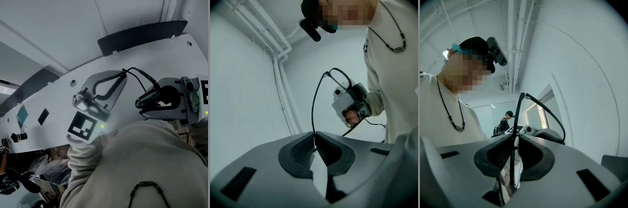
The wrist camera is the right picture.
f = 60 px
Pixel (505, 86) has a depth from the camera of 2.84 m.
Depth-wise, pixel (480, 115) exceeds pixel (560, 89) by 1.69 m.
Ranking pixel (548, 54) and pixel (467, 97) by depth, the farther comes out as pixel (467, 97).
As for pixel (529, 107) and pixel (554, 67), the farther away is pixel (529, 107).
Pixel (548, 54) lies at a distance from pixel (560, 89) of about 0.54 m.
